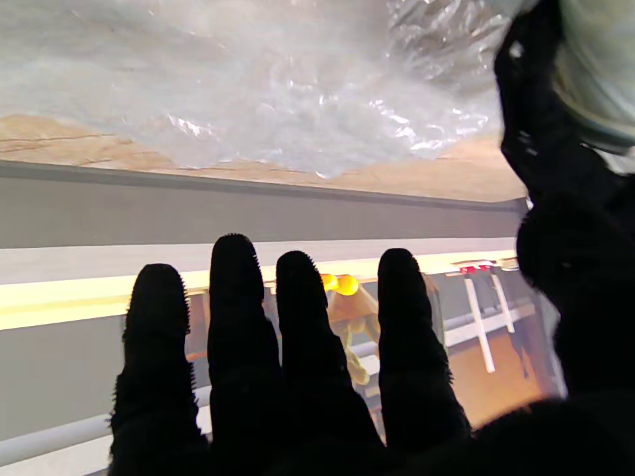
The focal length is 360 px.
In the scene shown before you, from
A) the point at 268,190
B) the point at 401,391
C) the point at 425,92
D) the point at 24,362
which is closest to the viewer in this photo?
the point at 401,391

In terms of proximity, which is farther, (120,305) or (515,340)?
(515,340)

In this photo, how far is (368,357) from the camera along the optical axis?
1.701ft

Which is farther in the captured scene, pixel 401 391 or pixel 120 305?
pixel 120 305

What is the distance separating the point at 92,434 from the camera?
0.321m

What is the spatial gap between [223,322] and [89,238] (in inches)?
12.74

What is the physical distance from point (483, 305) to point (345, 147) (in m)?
0.563

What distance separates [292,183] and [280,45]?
30.2 cm

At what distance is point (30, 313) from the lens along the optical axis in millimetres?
317

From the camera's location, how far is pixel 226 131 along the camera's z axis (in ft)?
1.019

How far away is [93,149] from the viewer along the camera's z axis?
1.072 feet

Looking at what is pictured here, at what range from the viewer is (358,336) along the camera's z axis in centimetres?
51.9

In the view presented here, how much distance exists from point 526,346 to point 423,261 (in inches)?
15.82

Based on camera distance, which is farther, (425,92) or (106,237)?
(106,237)

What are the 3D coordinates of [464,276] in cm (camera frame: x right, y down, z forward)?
(30.5, 8.1, 74.8)

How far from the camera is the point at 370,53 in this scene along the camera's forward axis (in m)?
0.214

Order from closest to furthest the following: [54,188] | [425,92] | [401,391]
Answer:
[401,391]
[425,92]
[54,188]

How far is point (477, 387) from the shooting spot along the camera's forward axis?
0.688m

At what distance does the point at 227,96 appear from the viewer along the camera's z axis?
0.252 m

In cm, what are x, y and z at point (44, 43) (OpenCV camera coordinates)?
(-13.9, -9.9, 18.4)

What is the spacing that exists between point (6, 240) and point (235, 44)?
0.927 feet

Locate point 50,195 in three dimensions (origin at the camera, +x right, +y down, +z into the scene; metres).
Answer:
(-0.257, -0.041, 0.350)

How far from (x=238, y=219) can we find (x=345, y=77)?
269 millimetres
